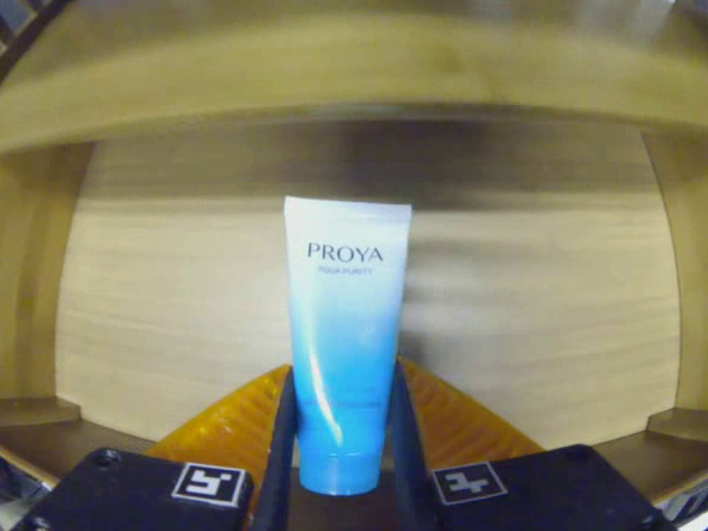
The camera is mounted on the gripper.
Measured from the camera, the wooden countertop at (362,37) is 13.9 centimetres away.
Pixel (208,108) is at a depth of 13.6 centimetres.
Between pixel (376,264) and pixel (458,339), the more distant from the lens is pixel (458,339).
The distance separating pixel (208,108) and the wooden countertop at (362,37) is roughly 7.5 centimetres.
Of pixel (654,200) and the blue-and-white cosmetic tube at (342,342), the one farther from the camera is pixel (654,200).
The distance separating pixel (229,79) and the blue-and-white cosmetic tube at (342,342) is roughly 12.9 centimetres.
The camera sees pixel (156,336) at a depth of 23.8 centimetres.
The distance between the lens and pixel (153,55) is 14.9 centimetres.
